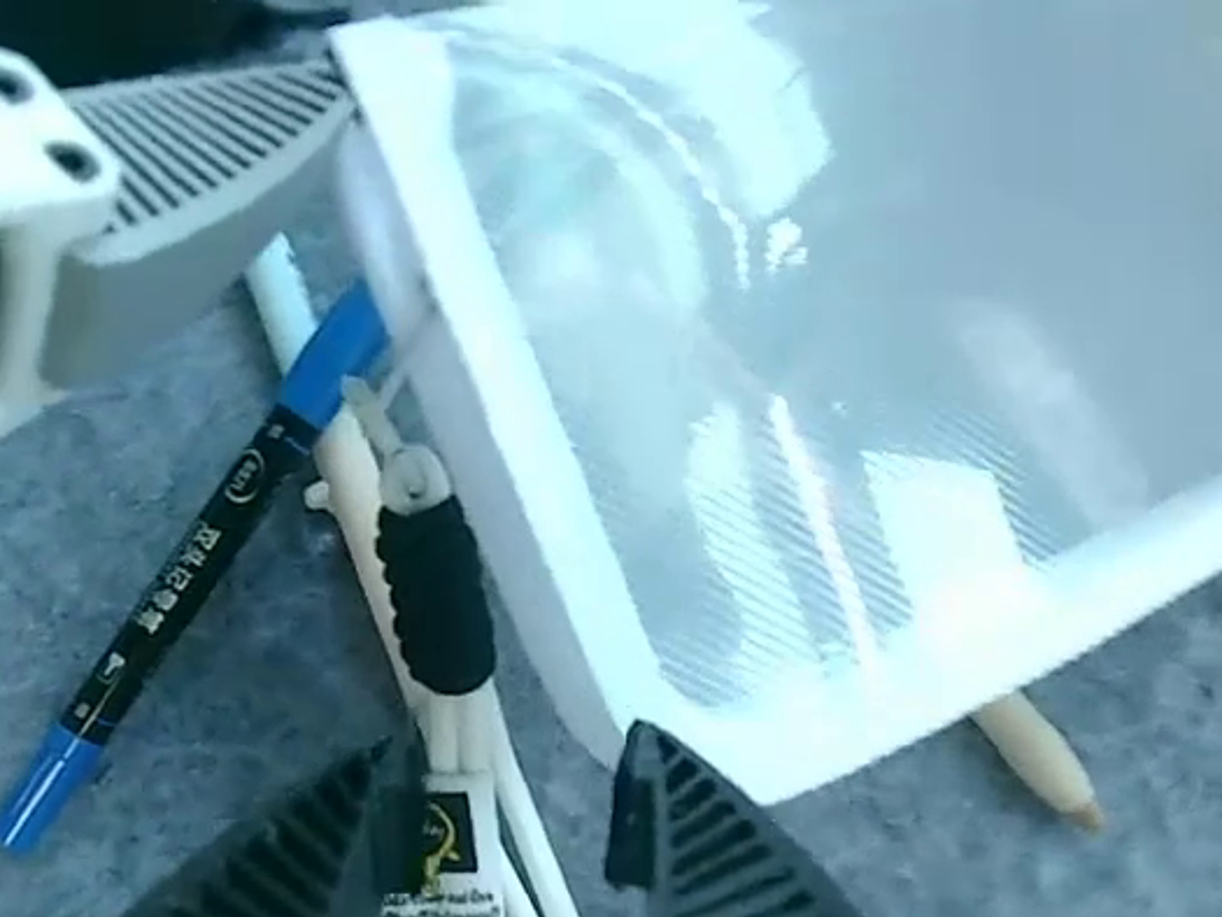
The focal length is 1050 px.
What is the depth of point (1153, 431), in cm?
21.3
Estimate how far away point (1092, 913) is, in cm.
19.7
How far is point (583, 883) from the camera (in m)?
0.201
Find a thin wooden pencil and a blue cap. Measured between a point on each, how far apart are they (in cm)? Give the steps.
Thin wooden pencil: pixel (1034, 755), depth ≈ 20.0 cm
Blue cap: pixel (47, 790), depth ≈ 19.9 cm
Gap in the image plane ≈ 18.7 cm
Depth gap = 20.0 − 19.9 = 0.1 cm
Distance = √(gap in the image plane² + depth gap²) = √(18.7² + 0.1²) = 18.7 cm
